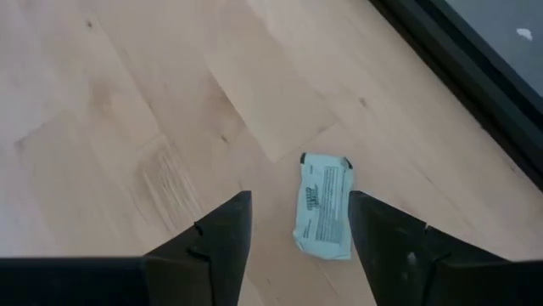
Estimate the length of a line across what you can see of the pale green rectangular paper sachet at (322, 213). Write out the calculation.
Physical size: about 5.8 cm
Opposite edges: (321, 258), (325, 155)
Apparent size = sqrt((325 - 321)^2 + (258 - 155)^2) = 103 px
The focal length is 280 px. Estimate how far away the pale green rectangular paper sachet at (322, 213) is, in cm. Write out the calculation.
Depth = focal length * physical size / apparent size = 280 * 5.8 / 103 = 15.8 cm
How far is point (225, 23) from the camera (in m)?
0.188
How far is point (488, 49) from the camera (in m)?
0.149
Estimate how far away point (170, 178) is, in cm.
17.2
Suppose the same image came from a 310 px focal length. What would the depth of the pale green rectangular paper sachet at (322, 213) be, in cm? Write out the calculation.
Depth = focal length * physical size / apparent size = 310 * 5.8 / 103 = 17.5 cm
